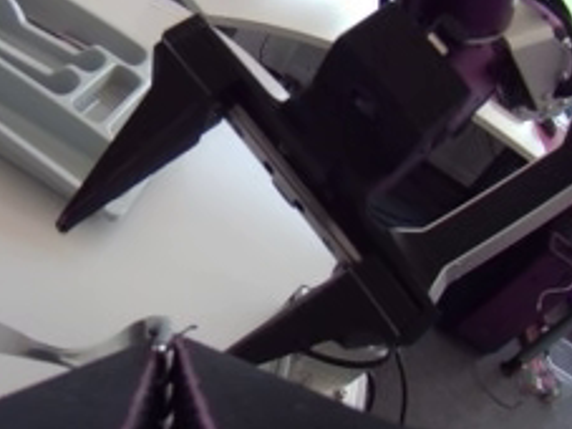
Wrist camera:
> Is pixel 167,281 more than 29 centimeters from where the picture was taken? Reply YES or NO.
YES
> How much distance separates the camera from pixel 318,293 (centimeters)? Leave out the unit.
21.1
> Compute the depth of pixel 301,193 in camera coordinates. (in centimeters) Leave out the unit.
22.8
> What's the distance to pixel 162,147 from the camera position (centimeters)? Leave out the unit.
21.4
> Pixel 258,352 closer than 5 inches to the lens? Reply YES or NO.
NO
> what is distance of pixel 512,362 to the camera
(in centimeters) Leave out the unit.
198.1
